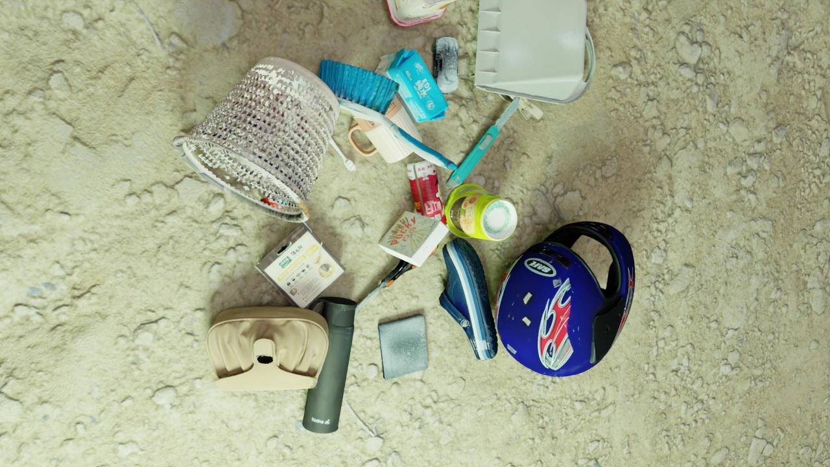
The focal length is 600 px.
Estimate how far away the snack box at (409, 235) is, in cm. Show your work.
Edges: (431, 217), (399, 259)
Actual size across the view ≈ 9.5 cm
Size in pixels = √((431 − 399)² + (259 − 217)²) = 53 px
Depth = focal length × actual size ÷ size in pixels = 600 × 9.5 ÷ 53 = 107.5 cm
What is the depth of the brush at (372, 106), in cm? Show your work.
Edges: (321, 62), (455, 168)
Actual size across the view ≈ 27.5 cm
Size in pixels = √((455 − 321)² + (168 − 62)²) = 171 px
Depth = focal length × actual size ÷ size in pixels = 600 × 27.5 ÷ 171 = 96.5 cm
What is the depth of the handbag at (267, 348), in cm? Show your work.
Edges: (206, 345), (328, 345)
Actual size across the view ≈ 20.9 cm
Size in pixels = 328 − 206 = 122 px
Depth = focal length × actual size ÷ size in pixels = 600 × 20.9 ÷ 122 = 102.8 cm
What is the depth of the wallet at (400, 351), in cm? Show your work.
Edges: (403, 318), (403, 375)
Actual size across the view ≈ 11.5 cm
Size in pixels = 375 − 318 = 57 px
Depth = focal length × actual size ÷ size in pixels = 600 × 11.5 ÷ 57 = 121.1 cm
